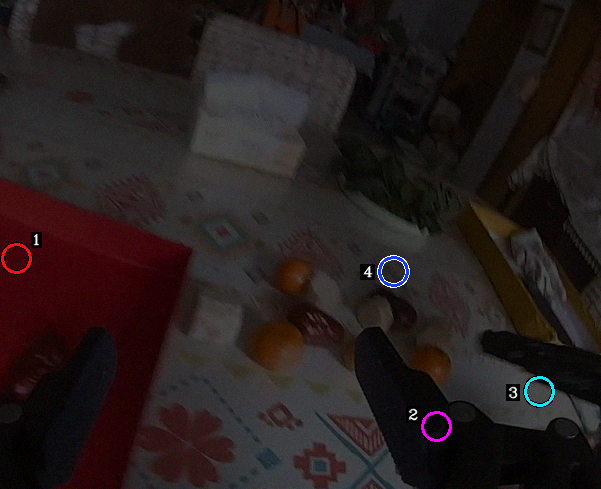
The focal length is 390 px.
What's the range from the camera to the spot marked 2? The depth is 7.4 cm.
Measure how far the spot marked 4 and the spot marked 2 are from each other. Looks like 37.8 cm.
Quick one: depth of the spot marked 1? About 22.8 cm.
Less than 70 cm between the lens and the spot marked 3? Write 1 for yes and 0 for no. 1
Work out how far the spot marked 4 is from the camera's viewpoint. 44.4 cm or so.
